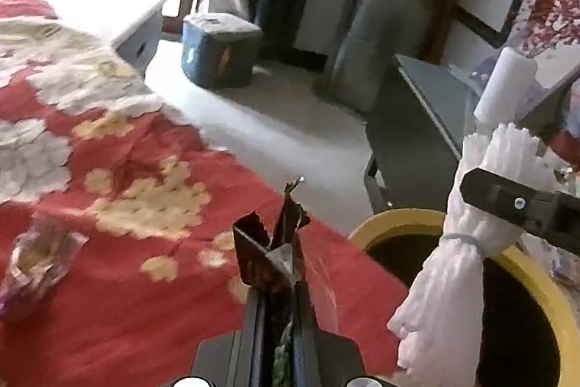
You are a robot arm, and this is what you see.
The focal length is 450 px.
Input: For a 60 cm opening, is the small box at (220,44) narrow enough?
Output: Yes.
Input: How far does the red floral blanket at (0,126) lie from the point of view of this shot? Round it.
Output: 31 cm.
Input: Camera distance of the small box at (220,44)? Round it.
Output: 169 cm.
